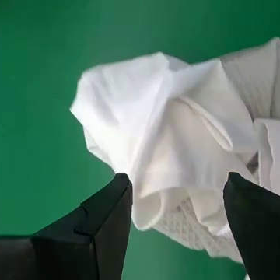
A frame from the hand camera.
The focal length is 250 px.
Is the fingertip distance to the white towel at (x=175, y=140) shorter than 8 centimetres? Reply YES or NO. NO
